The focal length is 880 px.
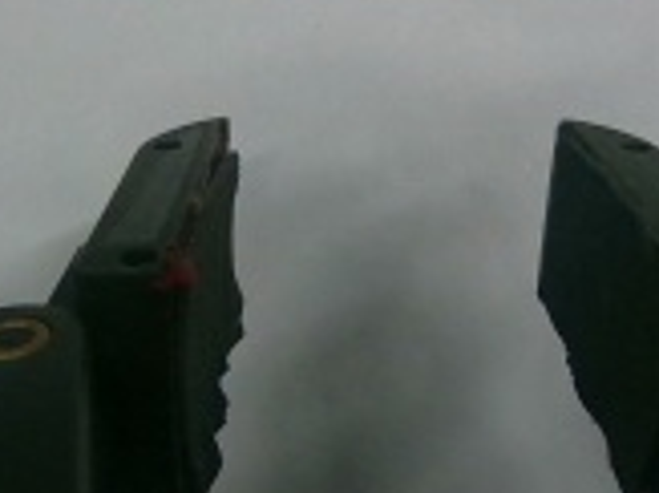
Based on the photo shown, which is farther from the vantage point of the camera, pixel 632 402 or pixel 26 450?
pixel 632 402

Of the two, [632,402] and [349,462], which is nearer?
[632,402]

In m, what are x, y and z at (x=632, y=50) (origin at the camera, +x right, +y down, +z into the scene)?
(0.051, -0.033, 0.145)

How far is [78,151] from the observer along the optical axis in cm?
14.1

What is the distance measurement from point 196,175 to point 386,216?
54 millimetres

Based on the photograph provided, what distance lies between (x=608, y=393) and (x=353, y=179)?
6.2 centimetres

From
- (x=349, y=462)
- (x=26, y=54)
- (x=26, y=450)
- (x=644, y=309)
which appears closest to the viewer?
(x=26, y=450)

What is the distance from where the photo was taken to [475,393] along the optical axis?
0.13m

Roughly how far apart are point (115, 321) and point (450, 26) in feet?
0.31

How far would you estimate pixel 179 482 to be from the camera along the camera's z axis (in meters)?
0.08

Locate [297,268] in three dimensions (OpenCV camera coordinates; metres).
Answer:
(-0.005, 0.003, 0.133)

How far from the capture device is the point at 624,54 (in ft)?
0.48

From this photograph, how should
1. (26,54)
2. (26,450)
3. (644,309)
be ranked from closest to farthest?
(26,450)
(644,309)
(26,54)

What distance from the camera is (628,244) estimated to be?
0.08 metres

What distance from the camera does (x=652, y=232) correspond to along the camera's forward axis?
0.253 feet

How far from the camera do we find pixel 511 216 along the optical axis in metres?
0.14

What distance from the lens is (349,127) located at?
0.464 ft

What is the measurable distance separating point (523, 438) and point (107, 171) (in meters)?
0.07

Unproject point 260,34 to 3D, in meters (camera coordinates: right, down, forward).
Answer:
(-0.012, -0.036, 0.147)

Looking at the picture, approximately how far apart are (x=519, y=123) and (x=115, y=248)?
8.5 centimetres

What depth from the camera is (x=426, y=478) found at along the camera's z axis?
0.405ft

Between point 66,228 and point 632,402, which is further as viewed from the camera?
point 66,228

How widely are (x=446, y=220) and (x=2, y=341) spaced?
0.266 ft
